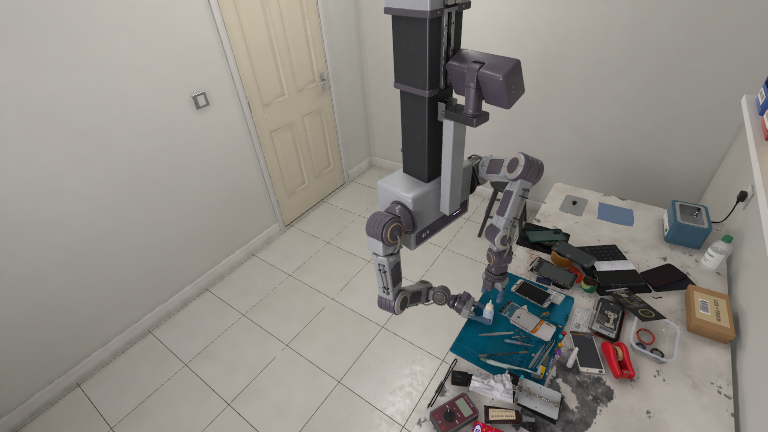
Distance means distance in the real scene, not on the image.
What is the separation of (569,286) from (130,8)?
7.648ft

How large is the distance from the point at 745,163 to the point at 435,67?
5.945 feet

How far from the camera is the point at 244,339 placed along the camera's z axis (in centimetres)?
218.5

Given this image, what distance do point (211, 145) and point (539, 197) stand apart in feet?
8.052

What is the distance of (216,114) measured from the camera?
87.90 inches

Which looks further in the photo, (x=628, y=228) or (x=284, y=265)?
(x=284, y=265)

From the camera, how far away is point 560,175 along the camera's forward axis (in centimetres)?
270.8

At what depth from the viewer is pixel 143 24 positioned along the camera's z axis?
5.837 feet

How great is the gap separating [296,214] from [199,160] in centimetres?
101.3

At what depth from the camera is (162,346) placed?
7.163 feet

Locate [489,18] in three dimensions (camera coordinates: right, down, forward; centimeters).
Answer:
(71.0, -133.0, 241.4)

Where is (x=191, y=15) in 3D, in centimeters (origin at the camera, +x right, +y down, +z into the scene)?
(-104.4, -108.7, 194.4)

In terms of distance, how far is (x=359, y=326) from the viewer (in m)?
2.206

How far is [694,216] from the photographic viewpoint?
159.2cm

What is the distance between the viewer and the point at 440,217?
3.900 feet

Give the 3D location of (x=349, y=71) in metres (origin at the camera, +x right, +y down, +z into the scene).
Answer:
(-0.298, -1.249, 3.099)

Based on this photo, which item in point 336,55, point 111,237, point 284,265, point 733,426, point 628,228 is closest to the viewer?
point 733,426

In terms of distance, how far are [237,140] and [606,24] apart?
7.790ft

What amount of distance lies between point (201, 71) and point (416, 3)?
1.739 metres

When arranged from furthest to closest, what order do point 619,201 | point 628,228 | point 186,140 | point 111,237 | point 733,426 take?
point 186,140 > point 111,237 > point 619,201 > point 628,228 > point 733,426

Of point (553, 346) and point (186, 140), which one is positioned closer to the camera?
point (553, 346)

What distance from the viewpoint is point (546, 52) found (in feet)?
7.634
